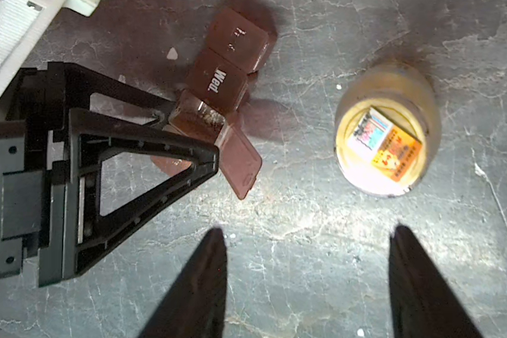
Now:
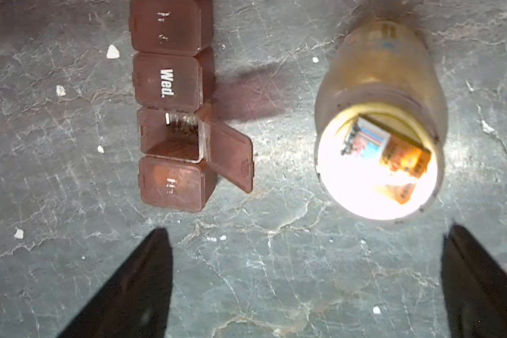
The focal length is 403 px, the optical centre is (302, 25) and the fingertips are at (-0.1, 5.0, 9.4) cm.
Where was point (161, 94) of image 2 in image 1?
[207, 87]
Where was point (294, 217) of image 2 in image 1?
[299, 227]
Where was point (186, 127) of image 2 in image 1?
[213, 121]
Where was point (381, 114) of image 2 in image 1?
[388, 108]
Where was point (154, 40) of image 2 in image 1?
[223, 45]
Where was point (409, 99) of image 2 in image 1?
[412, 104]
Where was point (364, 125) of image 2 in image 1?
[374, 114]
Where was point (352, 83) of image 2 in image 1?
[368, 90]
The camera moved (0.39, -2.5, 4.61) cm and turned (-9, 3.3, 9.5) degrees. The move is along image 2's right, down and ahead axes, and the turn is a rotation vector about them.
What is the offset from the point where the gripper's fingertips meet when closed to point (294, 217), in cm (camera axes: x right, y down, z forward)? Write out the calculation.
Same point in image 1: (299, 227)
Lens distortion: small
With the camera's turn undone = (299, 227) rotated by (9, -3.3, -9.5) degrees = (303, 153)
Shift in y = 153 - 217 = -64 px
Pixels from centre = 153 - 25 = 128 px
Depth = (focal length × move down - pixels from centre × move ahead) / shift = (403 × (-2.5) - 128 × 4.61) / (-64) = (-1007.5 - 590.08) / (-64) = -1597.58 / (-64) = 25.0 cm
Right of the camera ≈ -0.5 cm
Down from the camera ≈ 11.2 cm
Offset = (right, down, depth) - fingertips = (-0.5, 11.2, 25.0) - (-0.1, 5.0, 9.4) = (-0.4, 6.2, 15.6) cm
Is that point where the fingertips would close? no
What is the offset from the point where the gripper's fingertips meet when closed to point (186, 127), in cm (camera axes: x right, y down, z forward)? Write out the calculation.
Same point in image 1: (213, 121)
Lens distortion: small
With the camera's turn undone = (213, 121) rotated by (9, -3.3, -9.5) degrees = (203, 72)
Shift in y = 72 - 127 = -55 px
Pixels from centre = 72 - 25 = 47 px
Depth = (focal length × move down - pixels from centre × move ahead) / shift = (403 × (-2.5) - 47 × 4.61) / (-55) = (-1007.5 - 216.67) / (-55) = -1224.17 / (-55) = 22.3 cm
Right of the camera ≈ -6.4 cm
Down from the camera ≈ 5.3 cm
Offset = (right, down, depth) - fingertips = (-6.4, 5.3, 22.3) - (-0.1, 5.0, 9.4) = (-6.3, 0.3, 12.9) cm
Is that point where the fingertips would close? no
